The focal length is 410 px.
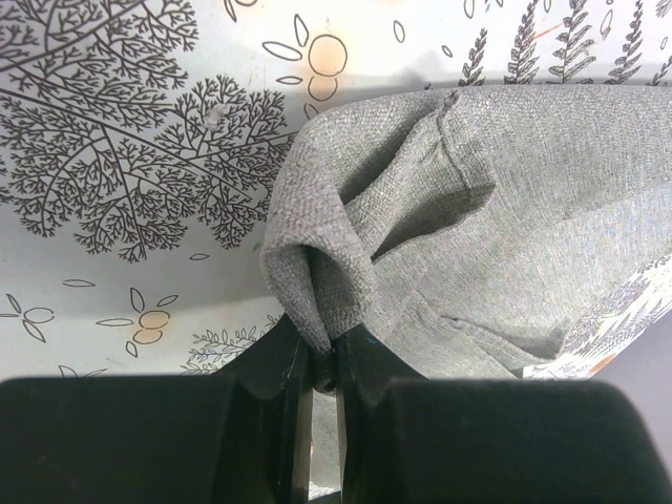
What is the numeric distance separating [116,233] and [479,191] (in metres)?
0.122

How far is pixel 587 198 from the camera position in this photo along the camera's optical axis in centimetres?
17.5

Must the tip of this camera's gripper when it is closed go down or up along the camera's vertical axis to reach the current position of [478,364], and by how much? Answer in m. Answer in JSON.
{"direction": "down", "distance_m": 0.056}

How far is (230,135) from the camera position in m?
0.104

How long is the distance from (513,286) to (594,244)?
0.060 meters

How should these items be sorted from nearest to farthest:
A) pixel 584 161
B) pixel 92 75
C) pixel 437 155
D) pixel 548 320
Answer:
pixel 92 75
pixel 437 155
pixel 584 161
pixel 548 320

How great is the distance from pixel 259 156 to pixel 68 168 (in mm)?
45

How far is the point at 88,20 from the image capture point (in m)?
0.077

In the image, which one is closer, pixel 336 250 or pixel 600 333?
pixel 336 250

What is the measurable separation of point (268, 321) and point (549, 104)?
12.4cm

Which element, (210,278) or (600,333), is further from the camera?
(600,333)

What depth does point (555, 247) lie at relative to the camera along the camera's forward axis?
0.225m

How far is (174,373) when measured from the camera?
16.1 cm

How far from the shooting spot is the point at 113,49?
81 millimetres

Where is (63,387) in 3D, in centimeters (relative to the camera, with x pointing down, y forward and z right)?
(1.1, 3.3, -2.1)

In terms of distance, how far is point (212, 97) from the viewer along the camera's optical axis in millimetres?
96

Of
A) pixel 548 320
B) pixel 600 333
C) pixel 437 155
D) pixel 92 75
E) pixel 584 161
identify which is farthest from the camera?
pixel 600 333

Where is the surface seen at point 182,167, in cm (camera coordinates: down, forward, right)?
(-2.2, 10.4, -3.7)

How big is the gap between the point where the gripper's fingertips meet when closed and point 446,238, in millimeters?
60

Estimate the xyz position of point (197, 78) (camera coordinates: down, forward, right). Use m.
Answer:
(-0.040, 0.092, -0.029)

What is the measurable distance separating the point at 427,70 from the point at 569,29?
0.175 ft

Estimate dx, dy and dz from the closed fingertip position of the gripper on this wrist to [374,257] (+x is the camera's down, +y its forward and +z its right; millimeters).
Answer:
(-17, 10, 19)

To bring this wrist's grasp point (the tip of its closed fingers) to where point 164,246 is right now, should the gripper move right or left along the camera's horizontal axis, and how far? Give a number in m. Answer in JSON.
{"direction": "left", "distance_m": 0.045}

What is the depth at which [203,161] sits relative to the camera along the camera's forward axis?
0.105 m

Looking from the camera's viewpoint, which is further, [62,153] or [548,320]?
[548,320]

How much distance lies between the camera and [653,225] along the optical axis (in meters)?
0.264

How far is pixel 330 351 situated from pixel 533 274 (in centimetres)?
17.2
